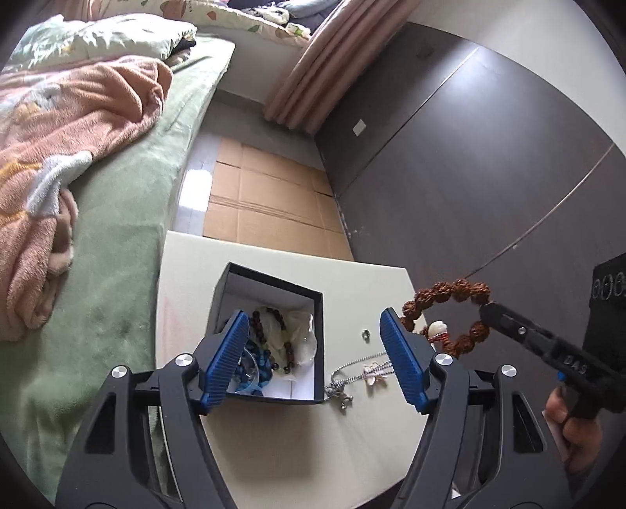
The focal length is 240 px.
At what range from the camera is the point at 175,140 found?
13.98 inches

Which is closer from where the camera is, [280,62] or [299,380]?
[299,380]

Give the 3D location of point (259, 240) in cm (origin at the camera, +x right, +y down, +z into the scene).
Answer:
(-20.8, -4.0, 92.0)

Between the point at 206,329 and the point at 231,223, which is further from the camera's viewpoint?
the point at 231,223

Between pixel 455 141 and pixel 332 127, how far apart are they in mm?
987

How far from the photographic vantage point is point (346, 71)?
4.016 feet

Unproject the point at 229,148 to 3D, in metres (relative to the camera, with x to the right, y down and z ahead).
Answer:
(-0.441, -0.537, 1.135)

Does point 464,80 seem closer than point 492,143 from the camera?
No

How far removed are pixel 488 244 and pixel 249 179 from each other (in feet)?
3.401

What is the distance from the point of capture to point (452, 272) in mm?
727

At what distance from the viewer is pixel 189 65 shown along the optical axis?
533 millimetres

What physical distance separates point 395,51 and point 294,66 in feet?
2.129

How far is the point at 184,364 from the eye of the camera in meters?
0.070

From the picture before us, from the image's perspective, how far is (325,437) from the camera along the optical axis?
213 millimetres

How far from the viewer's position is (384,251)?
1011mm

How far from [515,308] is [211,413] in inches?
30.53

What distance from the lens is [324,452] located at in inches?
7.84

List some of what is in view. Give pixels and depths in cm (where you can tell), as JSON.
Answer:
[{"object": "small silver ring", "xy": [366, 334]}, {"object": "silver chain necklace", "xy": [361, 370]}, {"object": "cream table", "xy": [273, 450], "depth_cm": 17.8}, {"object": "black jewelry box", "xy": [319, 313], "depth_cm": 24.5}]
